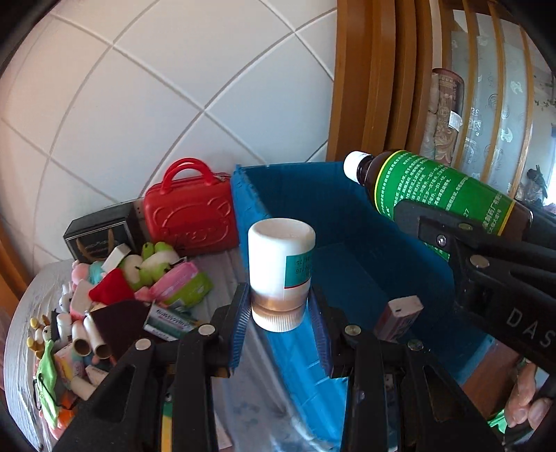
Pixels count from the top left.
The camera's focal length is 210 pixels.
- Give the depth of the spot at pixel (364, 282) relative to the camera. Answer in a sentence.
- Measured from the camera, the spot at pixel (364, 282) is 58 cm away.
- Along the viewing direction, how far away is the spot at pixel (180, 203)? Answer in a sentence.
- The z-distance from the camera to the spot at pixel (180, 203) is 55 cm.
- Please compare the spot at pixel (168, 160) and the spot at pixel (405, 269) and say which is nearer to the camera. Answer in a sentence.
- Comparing how far the spot at pixel (168, 160) and the spot at pixel (405, 269) are from the camera, the nearer is the spot at pixel (405, 269).
